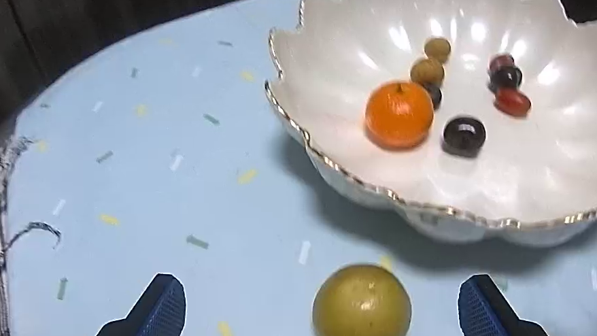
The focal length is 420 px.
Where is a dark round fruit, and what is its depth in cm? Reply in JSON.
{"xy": [464, 134], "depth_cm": 26.6}
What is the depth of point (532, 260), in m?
0.23
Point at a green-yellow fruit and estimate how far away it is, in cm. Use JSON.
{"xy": [362, 309], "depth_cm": 17.8}
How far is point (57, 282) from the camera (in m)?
0.22
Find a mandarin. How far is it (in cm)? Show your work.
Pixel: (400, 109)
Edge pixels: (365, 115), (433, 115)
Size in pixels = 433 - 365 = 68 px
Actual size ≈ 4.7 cm
Distance = focal length * actual size / size in pixels = 420 * 4.7 / 68 = 29.0 cm
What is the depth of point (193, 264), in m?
0.24
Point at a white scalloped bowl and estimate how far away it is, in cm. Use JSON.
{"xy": [577, 158], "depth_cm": 26.6}
